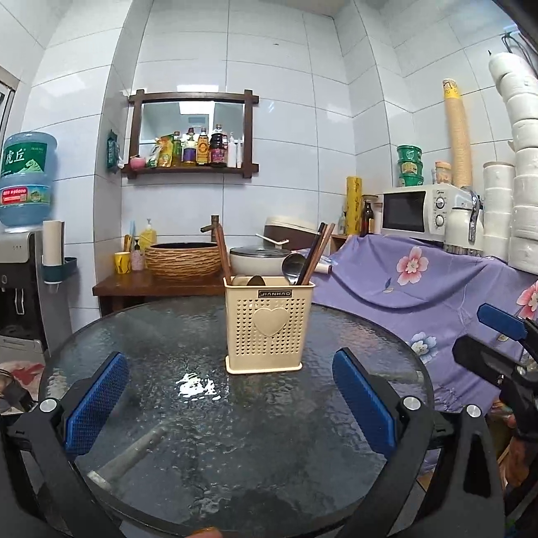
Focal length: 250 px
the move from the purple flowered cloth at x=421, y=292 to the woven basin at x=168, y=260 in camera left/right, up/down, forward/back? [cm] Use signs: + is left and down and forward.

[+94.4, -12.4, +29.8]

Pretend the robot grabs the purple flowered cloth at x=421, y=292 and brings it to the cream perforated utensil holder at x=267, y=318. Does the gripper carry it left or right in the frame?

left

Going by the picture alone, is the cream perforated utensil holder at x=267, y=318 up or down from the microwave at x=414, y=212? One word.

down

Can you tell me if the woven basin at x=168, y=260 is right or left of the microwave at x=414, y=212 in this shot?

left

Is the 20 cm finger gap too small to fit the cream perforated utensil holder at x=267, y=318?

no

